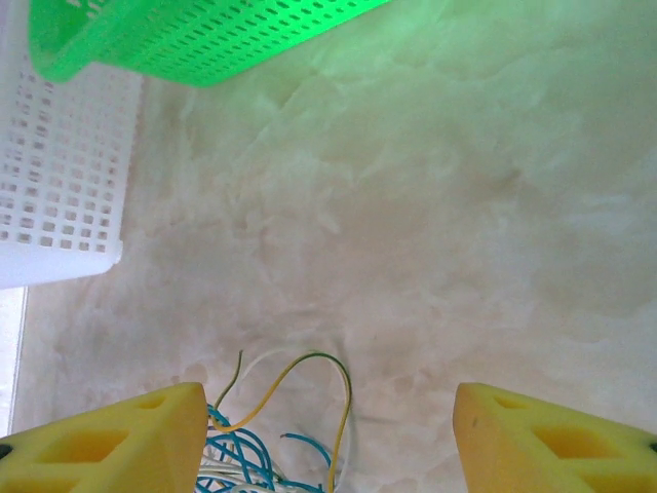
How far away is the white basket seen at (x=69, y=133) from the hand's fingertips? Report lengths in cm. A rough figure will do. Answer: About 29 cm
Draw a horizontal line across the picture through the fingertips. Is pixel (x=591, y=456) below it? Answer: Yep
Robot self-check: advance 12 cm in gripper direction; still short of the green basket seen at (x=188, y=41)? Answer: Yep
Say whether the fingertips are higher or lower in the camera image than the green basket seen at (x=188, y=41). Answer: Lower
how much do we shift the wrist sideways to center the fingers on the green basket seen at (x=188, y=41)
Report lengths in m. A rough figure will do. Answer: Left by 0.07 m
